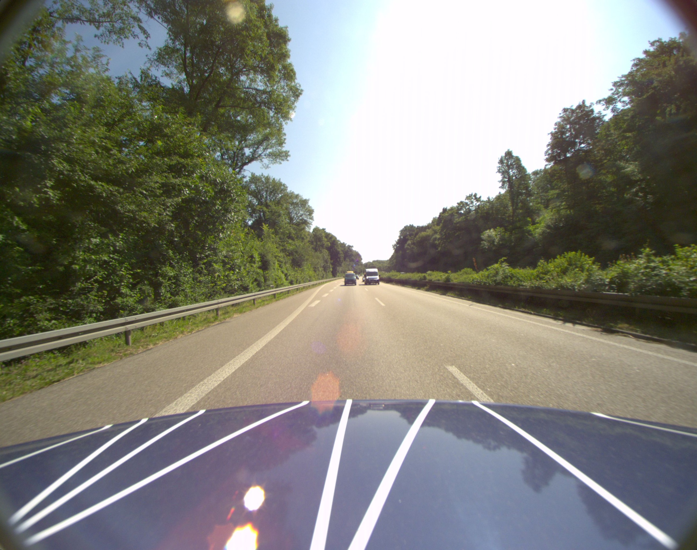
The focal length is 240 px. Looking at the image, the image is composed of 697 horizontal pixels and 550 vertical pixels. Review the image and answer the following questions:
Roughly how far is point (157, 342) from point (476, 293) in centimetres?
1490

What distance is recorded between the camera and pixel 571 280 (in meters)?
8.20

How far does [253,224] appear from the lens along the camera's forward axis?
7076 centimetres

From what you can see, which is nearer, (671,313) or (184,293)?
(671,313)

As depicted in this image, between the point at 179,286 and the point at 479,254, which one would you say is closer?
the point at 179,286

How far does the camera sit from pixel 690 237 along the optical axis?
1695cm

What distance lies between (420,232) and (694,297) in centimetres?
7291

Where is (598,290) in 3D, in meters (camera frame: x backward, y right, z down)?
(-6.83, 6.95, 0.37)

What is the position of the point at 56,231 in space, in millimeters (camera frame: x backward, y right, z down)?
(-6474, -7772, -1210)

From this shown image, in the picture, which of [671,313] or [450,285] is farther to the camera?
[450,285]

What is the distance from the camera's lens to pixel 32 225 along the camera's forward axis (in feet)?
18.3

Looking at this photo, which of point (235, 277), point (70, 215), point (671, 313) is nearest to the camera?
point (671, 313)

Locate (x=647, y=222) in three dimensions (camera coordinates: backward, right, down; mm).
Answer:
(-19695, 23932, -4460)

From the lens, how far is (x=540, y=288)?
8.68 metres

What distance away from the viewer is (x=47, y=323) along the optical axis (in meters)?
5.43

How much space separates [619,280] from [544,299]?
2.26 meters

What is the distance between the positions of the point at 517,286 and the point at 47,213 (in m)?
15.2

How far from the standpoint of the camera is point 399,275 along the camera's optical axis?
41.7 m

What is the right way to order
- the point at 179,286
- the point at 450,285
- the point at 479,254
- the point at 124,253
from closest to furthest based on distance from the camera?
the point at 124,253 → the point at 179,286 → the point at 450,285 → the point at 479,254

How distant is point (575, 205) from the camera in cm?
2903

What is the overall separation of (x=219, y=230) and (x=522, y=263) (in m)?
37.4

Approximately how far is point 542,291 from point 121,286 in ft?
45.3

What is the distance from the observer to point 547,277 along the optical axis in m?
9.35
